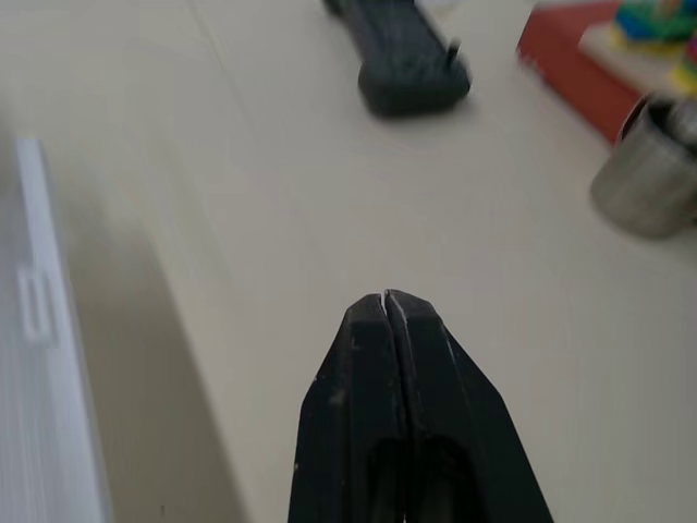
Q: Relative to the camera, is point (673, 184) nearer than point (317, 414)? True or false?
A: false
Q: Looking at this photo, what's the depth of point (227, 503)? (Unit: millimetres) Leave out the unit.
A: 183
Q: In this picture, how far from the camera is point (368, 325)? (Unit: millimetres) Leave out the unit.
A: 75
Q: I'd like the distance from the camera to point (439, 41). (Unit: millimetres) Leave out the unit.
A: 384
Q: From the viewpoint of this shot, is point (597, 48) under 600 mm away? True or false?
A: true
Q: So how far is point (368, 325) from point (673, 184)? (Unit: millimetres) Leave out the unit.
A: 293
